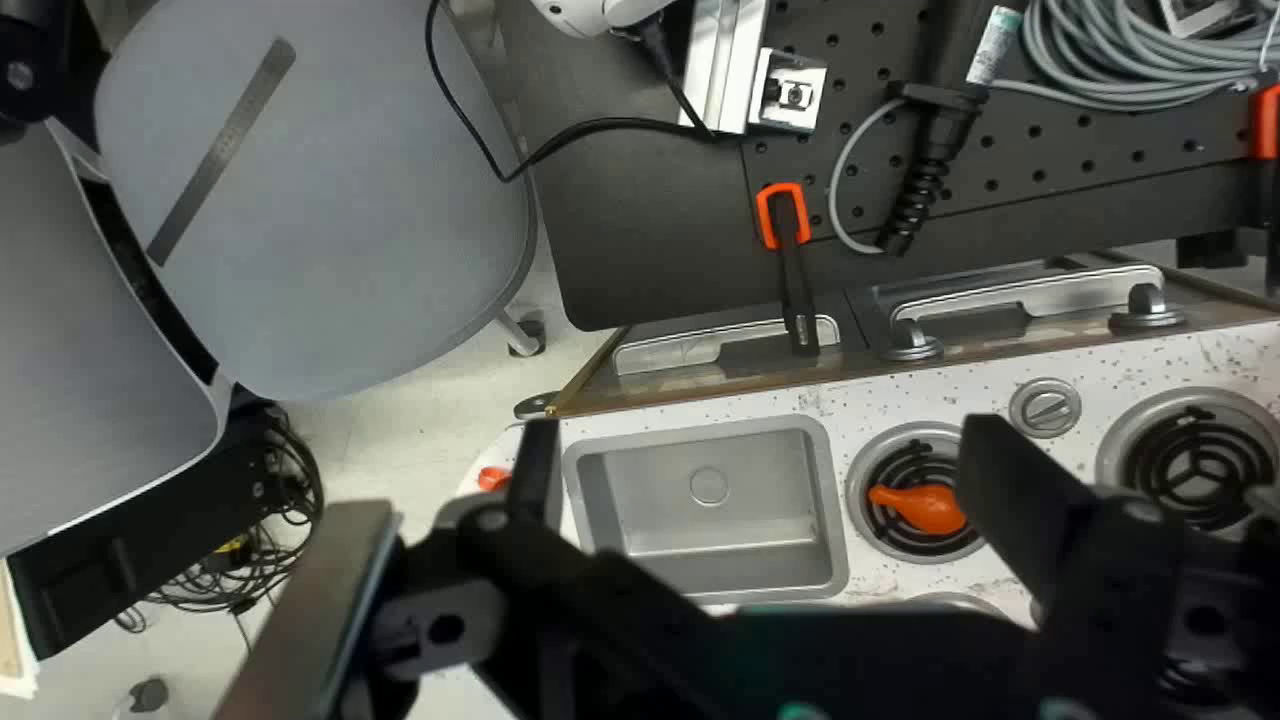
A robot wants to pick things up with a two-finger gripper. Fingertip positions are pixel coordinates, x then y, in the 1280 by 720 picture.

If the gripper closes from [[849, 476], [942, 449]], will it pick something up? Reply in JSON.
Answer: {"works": false, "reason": "misses"}

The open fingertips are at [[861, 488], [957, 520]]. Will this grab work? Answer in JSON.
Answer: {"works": true}

